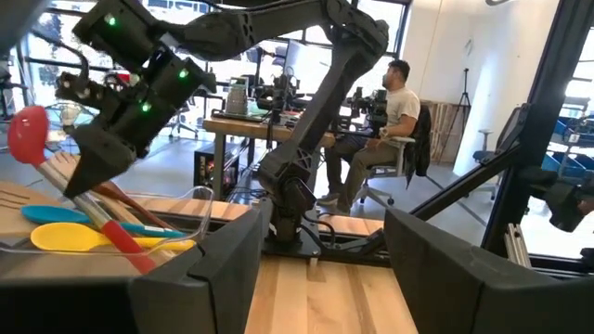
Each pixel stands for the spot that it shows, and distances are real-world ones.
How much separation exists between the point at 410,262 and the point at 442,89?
4.533 m

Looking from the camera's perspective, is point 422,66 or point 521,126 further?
point 422,66

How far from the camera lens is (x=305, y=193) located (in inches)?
19.42

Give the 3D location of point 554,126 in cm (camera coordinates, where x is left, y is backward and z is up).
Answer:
(-37.7, -43.9, 6.4)

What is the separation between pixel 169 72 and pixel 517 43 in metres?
4.277

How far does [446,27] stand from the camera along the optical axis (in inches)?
151.57

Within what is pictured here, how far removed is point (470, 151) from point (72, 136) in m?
4.144

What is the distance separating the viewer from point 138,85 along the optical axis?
0.335 metres

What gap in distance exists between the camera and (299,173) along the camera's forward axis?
48.3 centimetres

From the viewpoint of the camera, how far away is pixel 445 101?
13.455 ft

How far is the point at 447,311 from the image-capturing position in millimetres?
70

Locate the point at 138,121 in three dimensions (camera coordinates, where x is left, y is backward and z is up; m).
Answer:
(0.177, -0.330, 0.054)

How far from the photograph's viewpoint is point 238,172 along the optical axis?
105.13 inches

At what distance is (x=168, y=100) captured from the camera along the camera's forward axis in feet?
1.142

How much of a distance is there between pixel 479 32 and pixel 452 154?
1.604m

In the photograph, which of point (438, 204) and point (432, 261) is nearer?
point (432, 261)
